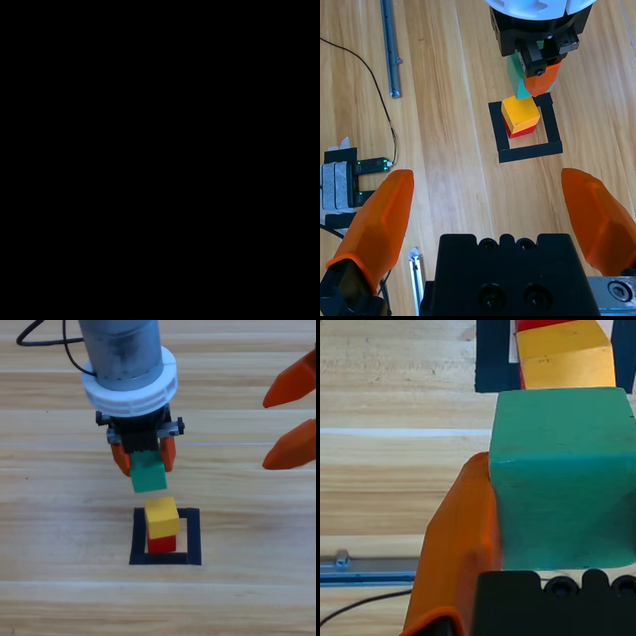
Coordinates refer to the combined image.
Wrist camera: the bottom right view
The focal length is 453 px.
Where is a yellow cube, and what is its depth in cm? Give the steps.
Position in the image: (566, 356)
Opposite edges: (519, 357), (610, 351)
Apparent span = sqrt((610 - 519)^2 + (357 - 351)^2) = 91 px
Real span ≈ 4.0 cm
Distance = focal length * real span / apparent span = 453 * 4.0 / 91 = 19.9 cm
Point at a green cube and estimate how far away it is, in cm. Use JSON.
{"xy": [566, 476], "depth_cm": 11.6}
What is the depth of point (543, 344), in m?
0.204
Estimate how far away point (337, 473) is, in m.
0.307
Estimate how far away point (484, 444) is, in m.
0.306
